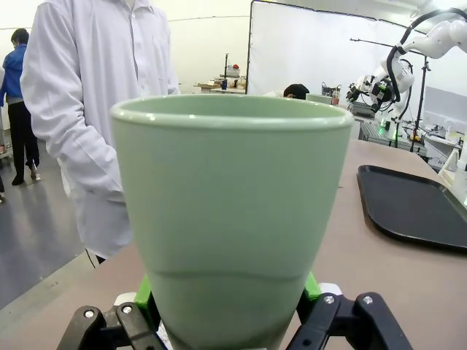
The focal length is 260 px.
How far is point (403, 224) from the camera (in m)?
0.370
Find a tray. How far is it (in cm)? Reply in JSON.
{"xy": [411, 208], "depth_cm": 42.8}
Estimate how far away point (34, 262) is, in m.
1.295
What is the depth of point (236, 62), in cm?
495.5
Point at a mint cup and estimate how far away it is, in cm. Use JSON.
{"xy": [230, 176], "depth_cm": 5.5}
